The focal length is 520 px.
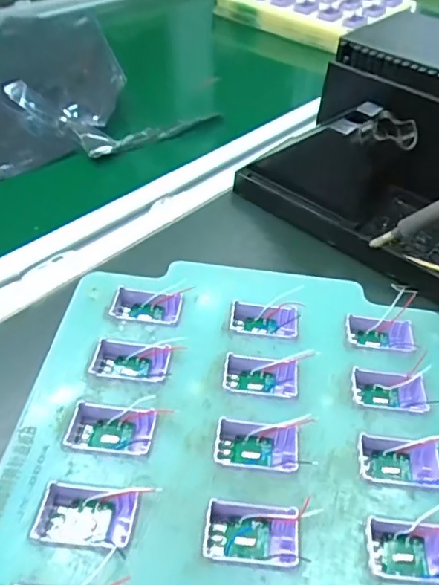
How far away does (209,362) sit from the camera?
228mm

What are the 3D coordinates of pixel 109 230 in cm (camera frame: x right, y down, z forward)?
(-7.0, -4.0, 33.6)

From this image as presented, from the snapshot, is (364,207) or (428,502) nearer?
(428,502)

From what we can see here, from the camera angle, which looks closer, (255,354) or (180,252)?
(255,354)

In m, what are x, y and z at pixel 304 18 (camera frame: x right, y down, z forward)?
(0.098, -0.317, 0.589)

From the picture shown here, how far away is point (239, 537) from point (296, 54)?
0.572 meters

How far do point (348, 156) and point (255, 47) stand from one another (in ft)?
1.307

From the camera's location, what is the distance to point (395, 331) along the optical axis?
0.253 metres

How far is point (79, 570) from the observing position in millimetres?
167

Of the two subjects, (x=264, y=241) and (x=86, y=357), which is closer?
(x=86, y=357)

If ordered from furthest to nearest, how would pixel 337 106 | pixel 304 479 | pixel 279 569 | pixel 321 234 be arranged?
pixel 337 106, pixel 321 234, pixel 304 479, pixel 279 569

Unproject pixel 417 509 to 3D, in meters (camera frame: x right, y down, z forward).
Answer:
(0.071, 0.077, 0.185)

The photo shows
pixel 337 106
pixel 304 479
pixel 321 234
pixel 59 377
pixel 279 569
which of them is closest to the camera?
pixel 279 569

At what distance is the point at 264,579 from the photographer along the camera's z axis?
168 mm

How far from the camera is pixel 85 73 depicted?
17.70 inches

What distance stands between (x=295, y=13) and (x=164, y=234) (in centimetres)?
39.7

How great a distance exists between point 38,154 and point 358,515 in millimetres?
361

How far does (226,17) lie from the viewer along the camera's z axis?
63.1 centimetres

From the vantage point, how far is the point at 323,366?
0.745 feet

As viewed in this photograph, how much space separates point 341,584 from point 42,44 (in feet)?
1.575

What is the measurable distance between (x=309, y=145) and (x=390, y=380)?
160 millimetres

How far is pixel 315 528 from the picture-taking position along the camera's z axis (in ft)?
0.588

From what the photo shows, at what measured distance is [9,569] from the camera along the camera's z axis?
0.542 feet
